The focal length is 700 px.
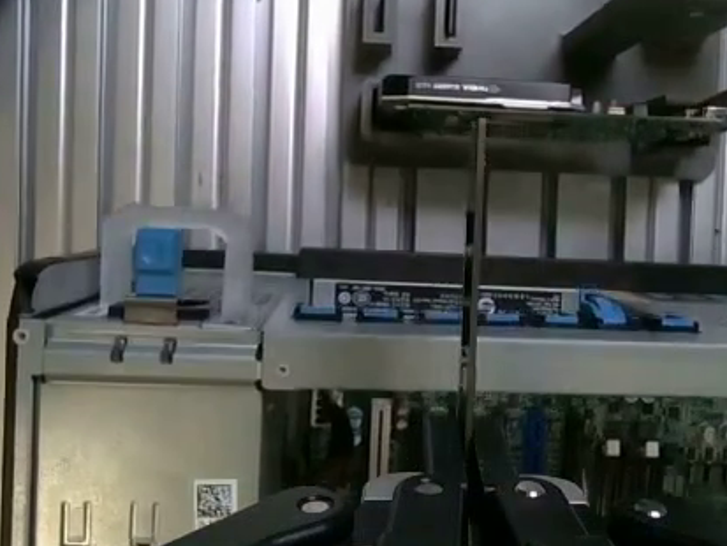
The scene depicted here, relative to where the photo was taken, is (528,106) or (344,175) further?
(344,175)

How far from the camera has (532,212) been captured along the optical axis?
14.85 inches

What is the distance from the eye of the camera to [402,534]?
3.74 inches

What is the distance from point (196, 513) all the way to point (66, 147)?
22.9 cm

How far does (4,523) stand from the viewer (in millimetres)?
212

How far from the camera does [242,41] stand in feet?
1.20

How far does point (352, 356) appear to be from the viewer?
0.680ft

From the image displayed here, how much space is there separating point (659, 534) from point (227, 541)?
0.194 ft

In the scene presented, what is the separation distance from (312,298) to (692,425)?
215 mm

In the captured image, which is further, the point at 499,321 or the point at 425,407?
the point at 425,407

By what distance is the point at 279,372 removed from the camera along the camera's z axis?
0.21m

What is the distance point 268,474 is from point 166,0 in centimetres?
25.4

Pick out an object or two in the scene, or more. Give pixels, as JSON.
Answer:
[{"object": "ram", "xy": [476, 268]}]

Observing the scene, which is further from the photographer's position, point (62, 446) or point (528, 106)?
point (528, 106)

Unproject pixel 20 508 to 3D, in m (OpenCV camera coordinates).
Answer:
(-0.100, 0.069, 0.211)

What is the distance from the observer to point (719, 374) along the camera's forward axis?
8.29 inches

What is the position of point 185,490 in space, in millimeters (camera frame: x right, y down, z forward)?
(-53, 65, 214)

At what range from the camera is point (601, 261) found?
364 mm
